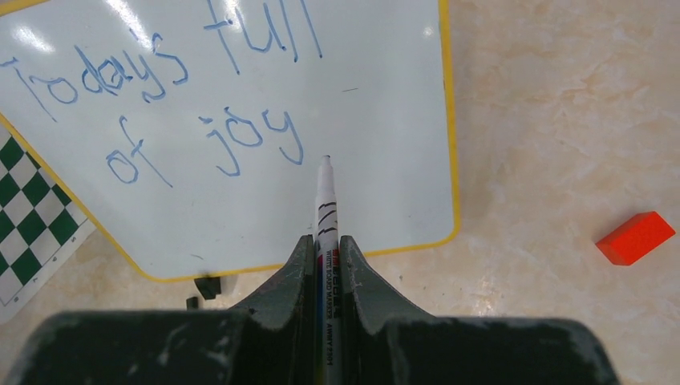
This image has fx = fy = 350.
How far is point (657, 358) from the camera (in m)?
0.312
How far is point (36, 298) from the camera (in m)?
0.448
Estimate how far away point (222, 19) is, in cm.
21.9
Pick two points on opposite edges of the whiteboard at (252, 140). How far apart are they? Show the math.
Physical span ≈ 35.2 cm
Edges: (22, 140), (454, 140)
Apparent span = 454 − 22 = 432 px
